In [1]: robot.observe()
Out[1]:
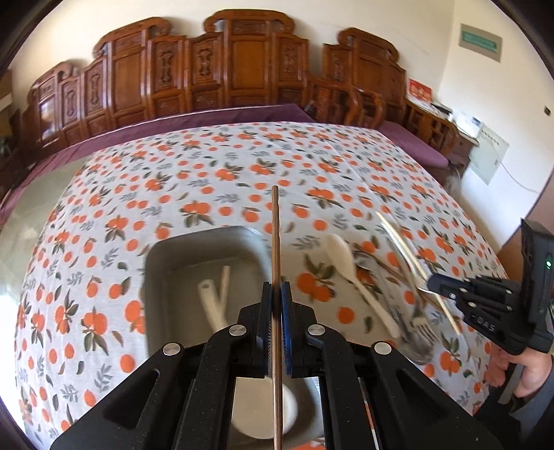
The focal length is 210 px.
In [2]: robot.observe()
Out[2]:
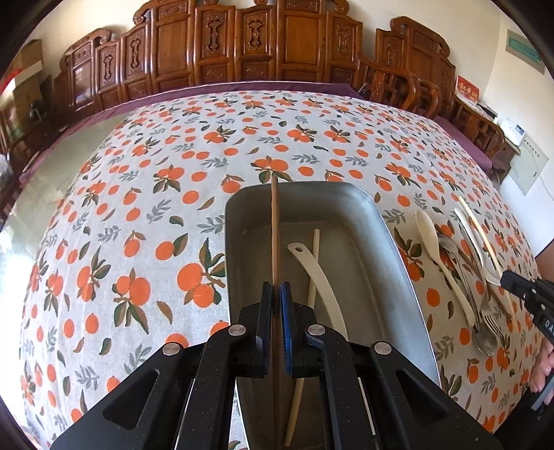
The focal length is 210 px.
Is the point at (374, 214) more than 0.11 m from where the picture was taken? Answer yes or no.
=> Yes.
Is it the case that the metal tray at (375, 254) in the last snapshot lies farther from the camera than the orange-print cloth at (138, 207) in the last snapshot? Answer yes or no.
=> No.
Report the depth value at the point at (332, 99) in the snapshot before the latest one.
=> 0.796 m.
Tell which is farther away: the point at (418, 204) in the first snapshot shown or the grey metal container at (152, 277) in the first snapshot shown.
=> The point at (418, 204) in the first snapshot shown.
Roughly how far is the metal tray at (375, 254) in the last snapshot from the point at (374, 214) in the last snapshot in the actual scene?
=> 0.035 m.
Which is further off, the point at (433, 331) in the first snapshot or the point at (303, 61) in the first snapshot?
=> The point at (303, 61) in the first snapshot.
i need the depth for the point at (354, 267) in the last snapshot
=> 0.189 m.
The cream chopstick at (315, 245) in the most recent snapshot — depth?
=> 0.196 m.
